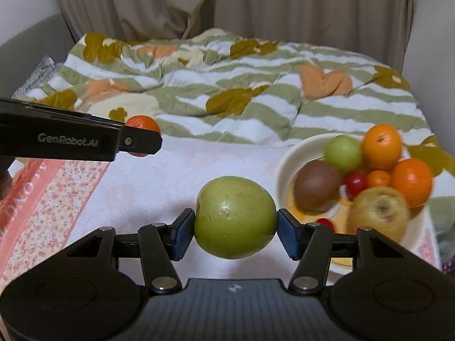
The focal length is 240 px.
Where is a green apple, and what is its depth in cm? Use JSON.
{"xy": [235, 213], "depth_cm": 11.9}
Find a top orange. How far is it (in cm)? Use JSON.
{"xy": [382, 146], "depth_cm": 25.5}
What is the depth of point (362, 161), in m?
0.276
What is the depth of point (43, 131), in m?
0.082
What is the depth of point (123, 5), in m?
1.101
